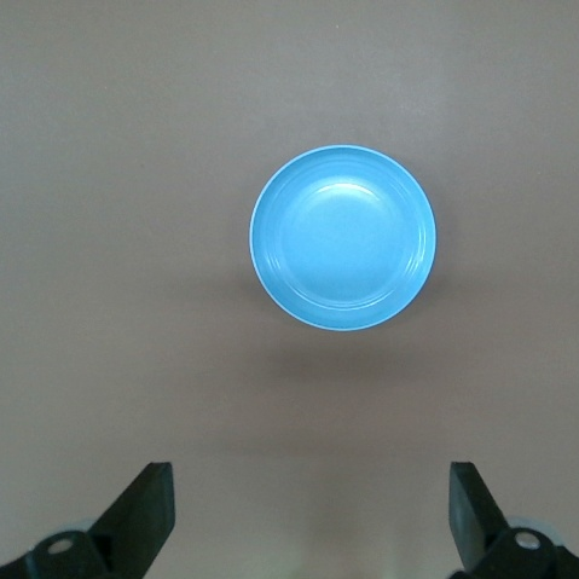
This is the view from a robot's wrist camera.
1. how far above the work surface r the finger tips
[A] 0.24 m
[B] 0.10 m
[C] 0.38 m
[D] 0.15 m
C
